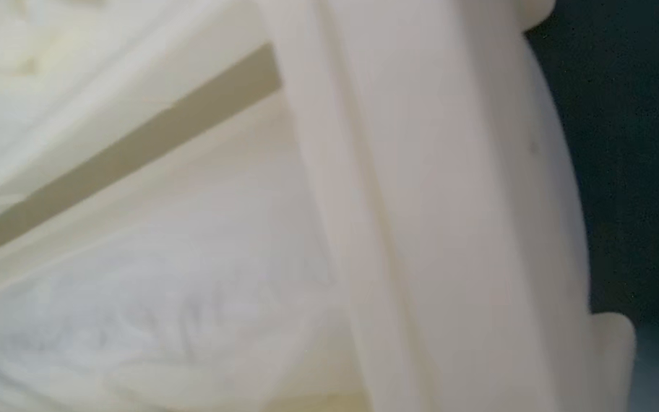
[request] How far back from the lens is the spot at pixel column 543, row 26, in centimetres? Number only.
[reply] 11.2
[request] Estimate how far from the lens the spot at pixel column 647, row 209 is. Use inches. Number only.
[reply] 4.0
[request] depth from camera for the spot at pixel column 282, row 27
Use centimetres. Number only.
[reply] 5.1
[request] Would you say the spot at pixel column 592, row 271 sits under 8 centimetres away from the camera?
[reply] no
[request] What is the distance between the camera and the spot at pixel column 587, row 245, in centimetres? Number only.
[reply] 10.8
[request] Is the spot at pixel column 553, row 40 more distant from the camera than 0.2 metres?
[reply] no
